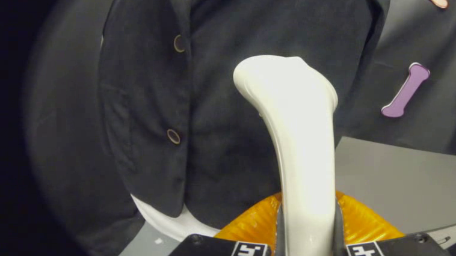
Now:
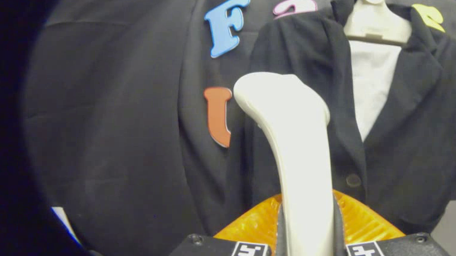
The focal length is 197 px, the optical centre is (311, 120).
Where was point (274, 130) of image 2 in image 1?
moved
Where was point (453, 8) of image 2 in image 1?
out of view
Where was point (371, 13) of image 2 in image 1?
out of view
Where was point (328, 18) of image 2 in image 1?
out of view
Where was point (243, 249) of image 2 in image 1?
on the gripper
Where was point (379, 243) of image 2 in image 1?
on the gripper
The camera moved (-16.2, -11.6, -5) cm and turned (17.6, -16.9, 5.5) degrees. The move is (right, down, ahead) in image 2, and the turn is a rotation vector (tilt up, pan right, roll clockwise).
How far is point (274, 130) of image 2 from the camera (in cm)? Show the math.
Same point in image 1: it moved, so can't triangulate
Estimated depth ≈ 12.4 cm
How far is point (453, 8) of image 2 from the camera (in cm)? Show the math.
Same point in image 1: out of view, so can't triangulate
Estimated depth ≈ 59.6 cm
